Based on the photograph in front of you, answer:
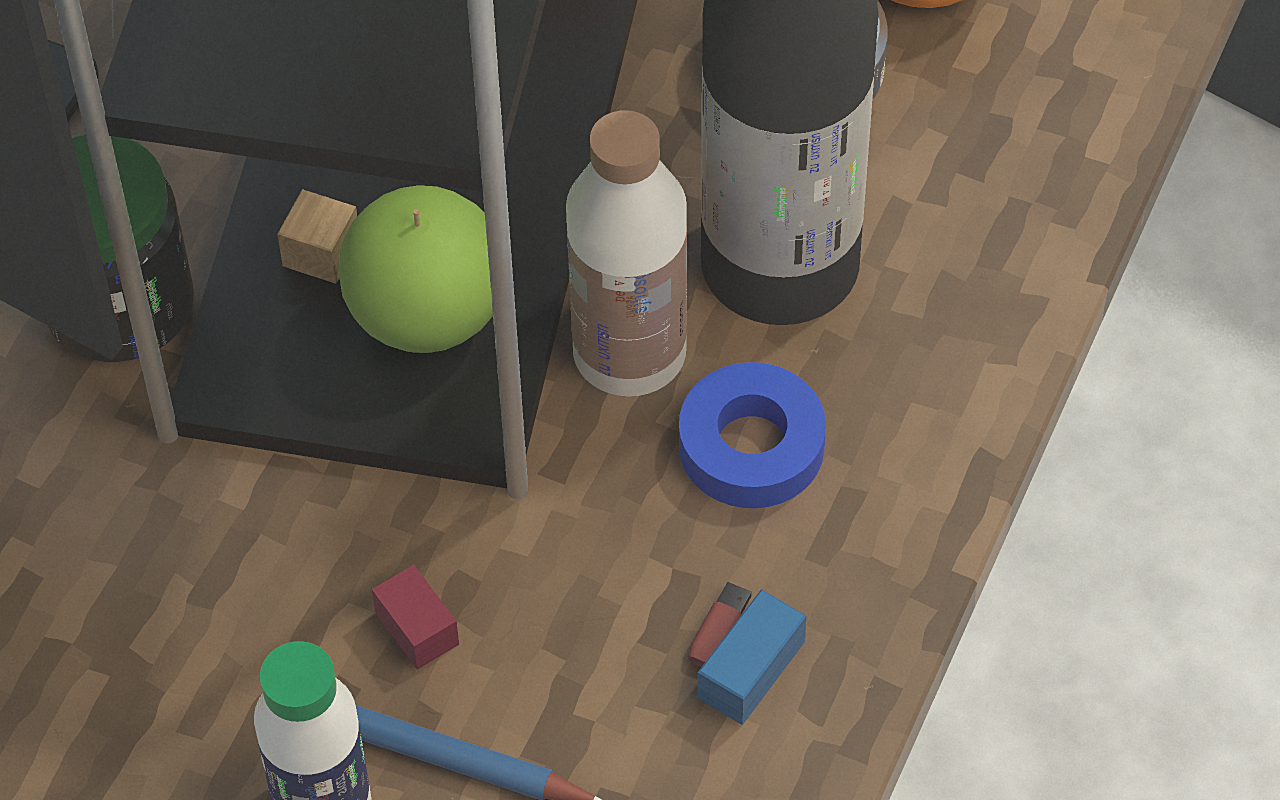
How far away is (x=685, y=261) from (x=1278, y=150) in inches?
51.42

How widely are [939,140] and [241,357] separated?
0.357 meters

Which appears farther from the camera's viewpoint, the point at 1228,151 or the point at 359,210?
the point at 1228,151

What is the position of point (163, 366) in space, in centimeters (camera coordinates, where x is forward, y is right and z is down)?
(163.9, -22.3, -1.6)

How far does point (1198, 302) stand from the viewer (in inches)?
106.27

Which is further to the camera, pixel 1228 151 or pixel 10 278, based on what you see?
pixel 1228 151

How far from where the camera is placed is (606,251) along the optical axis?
5.025 feet

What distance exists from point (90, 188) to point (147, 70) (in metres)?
0.165

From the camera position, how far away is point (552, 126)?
5.564 ft

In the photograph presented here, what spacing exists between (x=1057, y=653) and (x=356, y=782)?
1.142m

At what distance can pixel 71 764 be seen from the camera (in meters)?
1.529

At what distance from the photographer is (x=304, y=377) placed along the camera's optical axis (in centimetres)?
162.0

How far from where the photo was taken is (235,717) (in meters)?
1.540

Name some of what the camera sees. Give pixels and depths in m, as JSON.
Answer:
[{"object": "bottle", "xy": [308, 728], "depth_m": 1.424}]

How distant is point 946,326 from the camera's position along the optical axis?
5.403 feet

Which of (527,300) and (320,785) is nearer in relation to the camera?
(320,785)

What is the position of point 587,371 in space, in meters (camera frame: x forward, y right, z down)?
(1.625, -0.024, -0.013)

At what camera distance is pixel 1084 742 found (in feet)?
8.194
